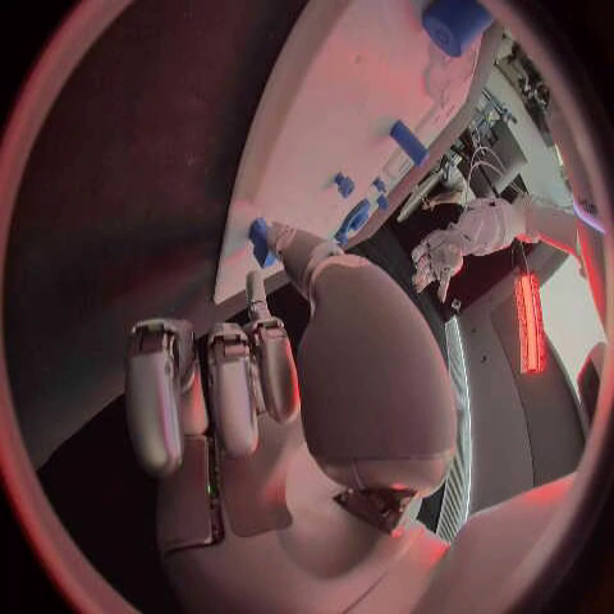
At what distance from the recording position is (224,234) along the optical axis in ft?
0.375

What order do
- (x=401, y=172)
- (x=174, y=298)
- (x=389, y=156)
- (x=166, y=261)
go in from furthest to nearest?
(x=401, y=172) → (x=389, y=156) → (x=174, y=298) → (x=166, y=261)

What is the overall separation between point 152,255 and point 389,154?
0.882 feet

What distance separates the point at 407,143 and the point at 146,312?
24.8 centimetres

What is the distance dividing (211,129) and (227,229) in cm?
5.9

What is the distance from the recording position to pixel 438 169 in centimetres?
104.1

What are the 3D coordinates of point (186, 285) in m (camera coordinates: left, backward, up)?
(0.097, -0.126, 0.014)

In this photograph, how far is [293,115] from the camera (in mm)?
61

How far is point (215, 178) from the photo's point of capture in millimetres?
78

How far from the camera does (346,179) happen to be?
122 mm

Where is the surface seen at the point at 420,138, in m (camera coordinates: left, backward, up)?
(-0.178, -0.175, 0.202)

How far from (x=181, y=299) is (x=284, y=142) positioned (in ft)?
0.431

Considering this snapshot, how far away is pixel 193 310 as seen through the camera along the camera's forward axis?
161 millimetres

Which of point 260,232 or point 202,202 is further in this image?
point 260,232

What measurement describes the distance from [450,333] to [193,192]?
3034 mm

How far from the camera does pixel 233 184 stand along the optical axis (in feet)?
0.297

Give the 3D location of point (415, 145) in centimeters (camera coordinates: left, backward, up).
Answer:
(-9.8, -10.5, 11.2)

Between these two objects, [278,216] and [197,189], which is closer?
[197,189]

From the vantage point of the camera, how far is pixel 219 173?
0.077m

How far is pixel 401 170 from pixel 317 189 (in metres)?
0.227

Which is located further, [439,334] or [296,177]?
[439,334]

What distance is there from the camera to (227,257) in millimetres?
132

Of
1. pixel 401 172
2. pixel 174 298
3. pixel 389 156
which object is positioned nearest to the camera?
pixel 174 298
